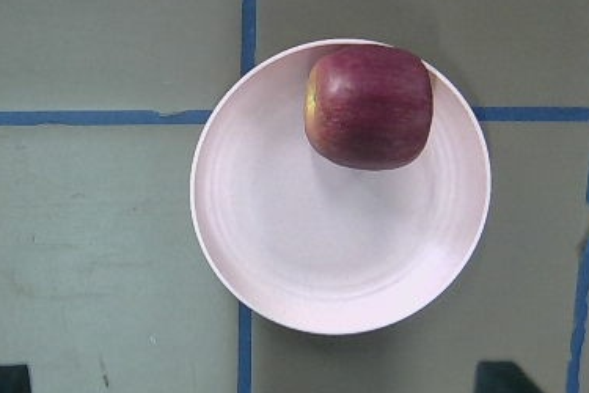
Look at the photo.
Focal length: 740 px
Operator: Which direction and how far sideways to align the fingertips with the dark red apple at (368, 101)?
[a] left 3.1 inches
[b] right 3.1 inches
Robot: [b]
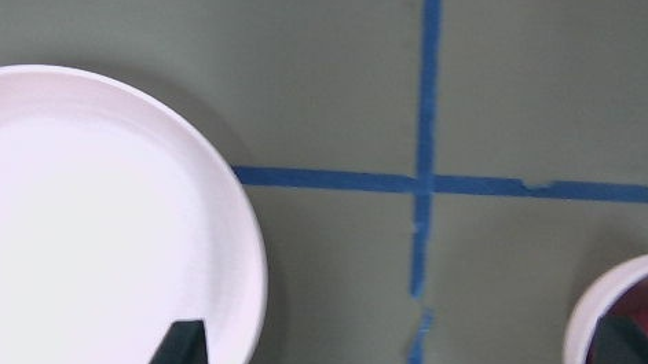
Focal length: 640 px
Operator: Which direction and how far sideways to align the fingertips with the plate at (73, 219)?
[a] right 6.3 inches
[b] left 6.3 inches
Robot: [b]
